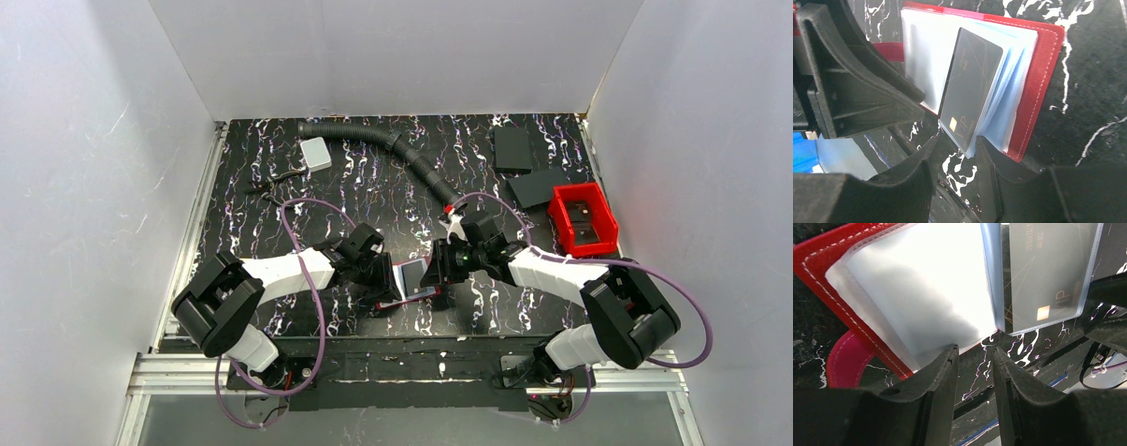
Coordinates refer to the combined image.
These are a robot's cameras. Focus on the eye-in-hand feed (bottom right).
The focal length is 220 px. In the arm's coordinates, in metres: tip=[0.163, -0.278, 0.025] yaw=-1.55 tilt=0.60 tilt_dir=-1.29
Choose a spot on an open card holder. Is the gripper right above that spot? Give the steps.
Open card holder: at (810, 251)
Where the gripper would land: (969, 345)
Gap right in the image: about -0.060 m
Gap up in the image: about 0.080 m
Image right, in the arm's axes = (cos(yaw), sin(yaw)) = (cos(-1.55), sin(-1.55)) = (0.021, -1.000)
Image up, in the arm's axes = (-sin(yaw), cos(yaw)) = (1.000, 0.021)
Move = gap right * image right + gap up * image up = -0.060 * (0.021, -1.000) + 0.080 * (1.000, 0.021) = (0.079, 0.062) m
Target = tip + move = (0.163, -0.278) + (0.079, 0.062) = (0.242, -0.216) m
Distance to move = sqrt(0.079^2 + 0.062^2) = 0.100 m
Lined up (within 0.02 m)? 0.100 >= 0.02, so no
